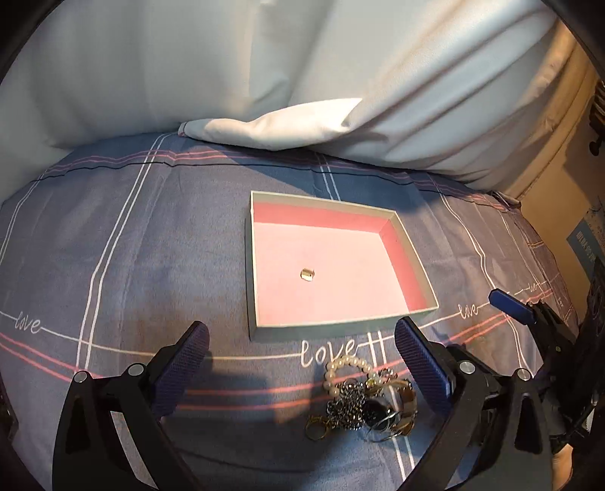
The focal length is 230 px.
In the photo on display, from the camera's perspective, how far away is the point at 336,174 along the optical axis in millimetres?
387

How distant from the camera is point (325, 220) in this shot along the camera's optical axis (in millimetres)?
295

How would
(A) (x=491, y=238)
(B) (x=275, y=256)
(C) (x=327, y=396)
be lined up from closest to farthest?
(C) (x=327, y=396) → (B) (x=275, y=256) → (A) (x=491, y=238)

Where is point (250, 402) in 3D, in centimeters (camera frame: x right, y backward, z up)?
(-4.3, -16.1, -12.4)

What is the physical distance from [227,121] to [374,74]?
0.751 ft

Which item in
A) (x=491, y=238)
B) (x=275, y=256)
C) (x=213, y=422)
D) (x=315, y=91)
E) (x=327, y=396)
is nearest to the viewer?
(x=213, y=422)

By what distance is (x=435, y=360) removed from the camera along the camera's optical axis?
7.3 centimetres

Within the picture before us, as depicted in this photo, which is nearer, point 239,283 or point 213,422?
point 213,422

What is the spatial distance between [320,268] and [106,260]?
10.12 inches

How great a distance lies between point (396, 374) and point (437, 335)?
8.5 cm

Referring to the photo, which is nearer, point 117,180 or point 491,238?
point 117,180

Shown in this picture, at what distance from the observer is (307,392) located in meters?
0.180

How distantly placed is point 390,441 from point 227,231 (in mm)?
291

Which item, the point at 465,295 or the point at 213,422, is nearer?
the point at 213,422

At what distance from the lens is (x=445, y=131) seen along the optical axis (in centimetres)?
30.6

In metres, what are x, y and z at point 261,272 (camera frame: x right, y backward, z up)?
(-0.044, -0.243, -0.019)

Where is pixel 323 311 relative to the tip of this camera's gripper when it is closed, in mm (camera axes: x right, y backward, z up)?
(22, -108, -25)

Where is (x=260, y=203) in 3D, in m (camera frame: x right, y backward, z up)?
(-0.047, -0.254, 0.057)

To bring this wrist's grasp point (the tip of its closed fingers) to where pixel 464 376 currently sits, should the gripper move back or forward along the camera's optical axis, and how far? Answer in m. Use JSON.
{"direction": "back", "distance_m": 0.071}

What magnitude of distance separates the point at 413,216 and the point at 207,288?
34.9 cm

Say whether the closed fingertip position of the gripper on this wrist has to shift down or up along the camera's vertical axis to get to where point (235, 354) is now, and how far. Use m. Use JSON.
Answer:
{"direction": "down", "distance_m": 0.052}

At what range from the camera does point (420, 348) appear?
8.4 cm

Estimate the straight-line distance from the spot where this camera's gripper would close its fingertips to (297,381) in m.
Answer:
0.095

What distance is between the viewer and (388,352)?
0.748 ft

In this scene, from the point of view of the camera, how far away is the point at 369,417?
16.9 cm

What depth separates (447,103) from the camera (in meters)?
0.223

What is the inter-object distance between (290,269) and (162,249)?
149 millimetres
